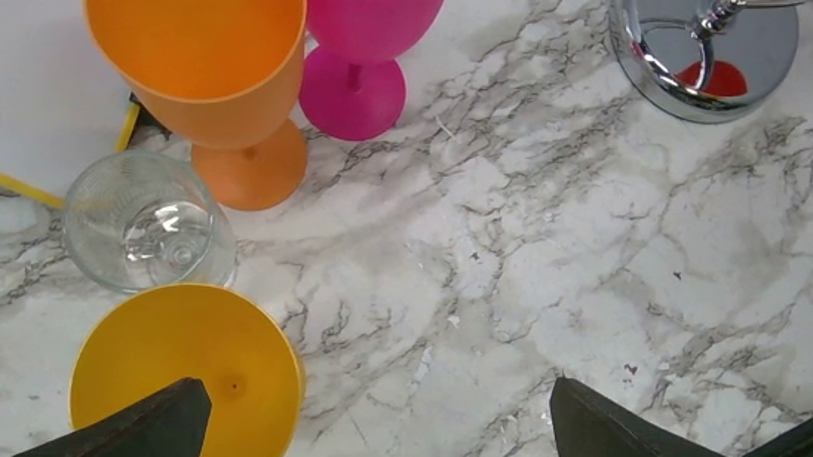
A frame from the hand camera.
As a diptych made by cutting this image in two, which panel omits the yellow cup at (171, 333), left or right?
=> Right
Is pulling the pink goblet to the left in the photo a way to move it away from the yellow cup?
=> No
